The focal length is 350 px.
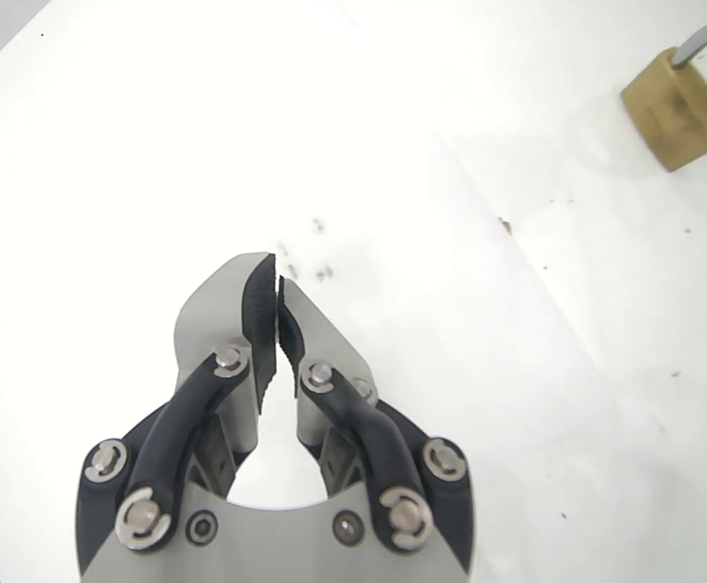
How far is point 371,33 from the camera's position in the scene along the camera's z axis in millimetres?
196

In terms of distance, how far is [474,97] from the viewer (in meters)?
0.190

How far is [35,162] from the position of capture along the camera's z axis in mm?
217

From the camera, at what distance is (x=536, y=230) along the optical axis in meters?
0.183

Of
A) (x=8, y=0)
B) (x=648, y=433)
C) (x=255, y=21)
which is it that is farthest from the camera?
(x=8, y=0)

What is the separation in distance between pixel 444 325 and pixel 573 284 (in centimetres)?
6.1

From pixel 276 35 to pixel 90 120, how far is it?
0.147 m

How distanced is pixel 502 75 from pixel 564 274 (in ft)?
0.350

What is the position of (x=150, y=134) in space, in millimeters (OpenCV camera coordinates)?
(-135, -106, 207)

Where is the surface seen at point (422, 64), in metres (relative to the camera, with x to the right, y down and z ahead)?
(0.038, -0.124, 0.192)

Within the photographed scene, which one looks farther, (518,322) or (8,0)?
(8,0)

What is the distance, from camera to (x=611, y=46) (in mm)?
185

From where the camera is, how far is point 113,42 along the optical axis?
21.4 centimetres

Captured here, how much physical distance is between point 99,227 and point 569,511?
1.028ft

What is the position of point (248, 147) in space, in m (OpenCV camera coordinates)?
(-0.063, -0.088, 0.200)

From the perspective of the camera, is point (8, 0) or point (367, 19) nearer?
point (367, 19)

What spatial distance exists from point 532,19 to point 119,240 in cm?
27.4

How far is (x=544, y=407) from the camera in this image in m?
0.177

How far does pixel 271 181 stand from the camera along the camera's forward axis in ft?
0.649

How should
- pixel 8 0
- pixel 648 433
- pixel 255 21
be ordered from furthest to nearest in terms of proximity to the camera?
pixel 8 0 → pixel 255 21 → pixel 648 433

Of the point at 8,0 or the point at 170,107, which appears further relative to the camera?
the point at 8,0

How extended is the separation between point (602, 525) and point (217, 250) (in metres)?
0.239

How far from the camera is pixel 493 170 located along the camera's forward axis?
187 mm
